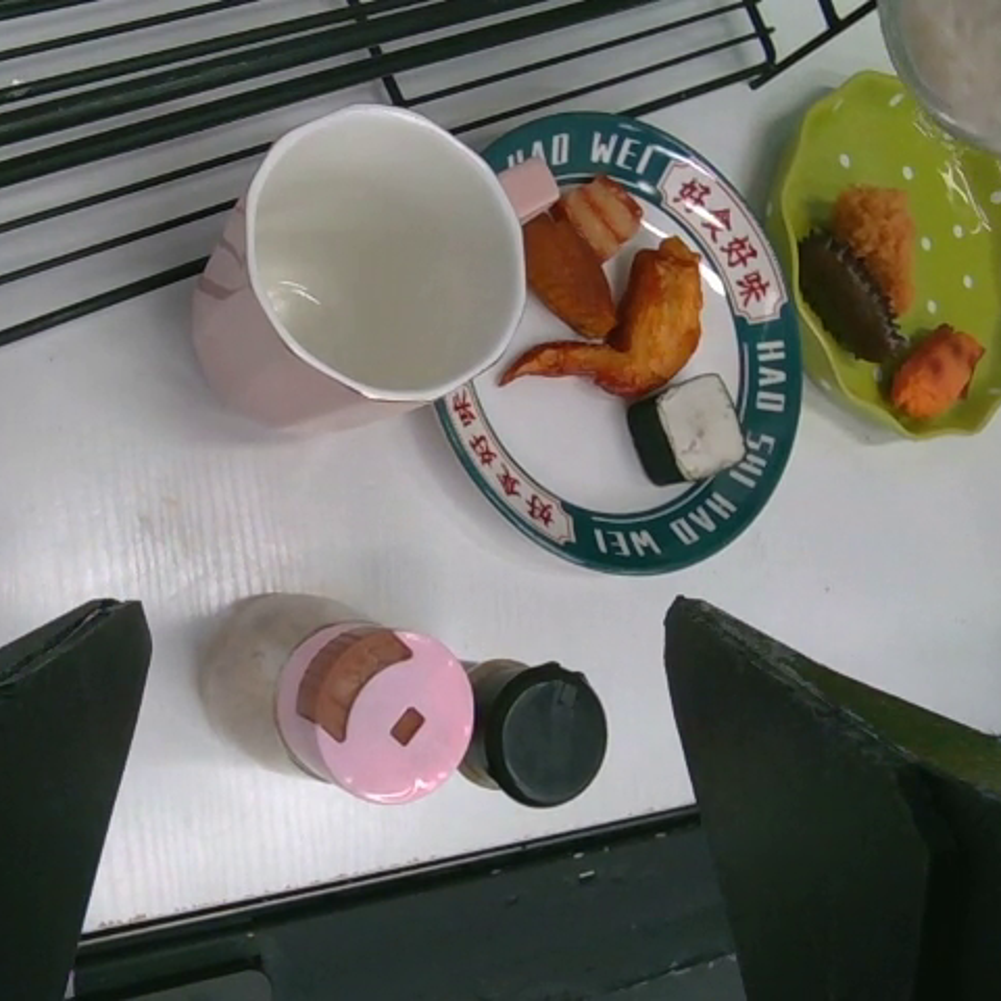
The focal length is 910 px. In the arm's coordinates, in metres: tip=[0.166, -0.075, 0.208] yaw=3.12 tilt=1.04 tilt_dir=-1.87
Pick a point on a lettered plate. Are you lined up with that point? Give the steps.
Lettered plate: pixel (536, 432)
Spot straight below the gripper: (179, 608)
Offset right in the picture ≈ 0.144 m
Offset up in the picture ≈ 0.073 m
Picture right, in the arm's axes = (cos(yaw), sin(yaw)) = (cos(3.12), sin(3.12)) = (-1.000, 0.022)
Picture up, in the arm's axes = (-sin(yaw), cos(yaw)) = (-0.022, -1.000)
Move = offset right × picture right + offset up × picture up = 0.144 × (-1.000, 0.022) + 0.073 × (-0.022, -1.000) = (-0.146, -0.070) m
Goal = tip + move = (0.166, -0.075) + (-0.146, -0.070) = (0.020, -0.145) m
Distance to move = √((-0.146)² + (-0.070)²) = 0.162 m
Lined up (within 0.02 m)? 0.162 ≥ 0.02, so no
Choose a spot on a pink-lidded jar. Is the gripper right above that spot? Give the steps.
Pink-lidded jar: pixel (334, 693)
Spot straight below the gripper: (179, 608)
Offset right in the picture ≈ 0.021 m
Offset up in the picture ≈ -0.021 m
Picture right, in the arm's axes = (cos(yaw), sin(yaw)) = (cos(3.12), sin(3.12)) = (-1.000, 0.022)
Picture up, in the arm's axes = (-sin(yaw), cos(yaw)) = (-0.022, -1.000)
Move = offset right × picture right + offset up × picture up = 0.021 × (-1.000, 0.022) + (-0.021) × (-0.022, -1.000) = (-0.021, 0.021) m
Goal = tip + move = (0.166, -0.075) + (-0.021, 0.021) = (0.145, -0.054) m
Distance to move = √((-0.021)² + 0.021²) = 0.030 m
Lined up (within 0.02 m)? 0.030 ≥ 0.02, so no
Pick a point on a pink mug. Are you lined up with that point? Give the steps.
Pink mug: pixel (363, 280)
Spot straight below the gripper: (179, 608)
Offset right in the picture ≈ 0.049 m
Offset up in the picture ≈ 0.111 m
Picture right, in the arm's axes = (cos(yaw), sin(yaw)) = (cos(3.12), sin(3.12)) = (-1.000, 0.022)
Picture up, in the arm's axes = (-sin(yaw), cos(yaw)) = (-0.022, -1.000)
Move = offset right × picture right + offset up × picture up = 0.049 × (-1.000, 0.022) + 0.111 × (-0.022, -1.000) = (-0.051, -0.110) m
Goal = tip + move = (0.166, -0.075) + (-0.051, -0.110) = (0.115, -0.185) m
Distance to move = √((-0.051)² + (-0.110)²) = 0.121 m
Lined up (within 0.02 m)? 0.121 ≥ 0.02, so no
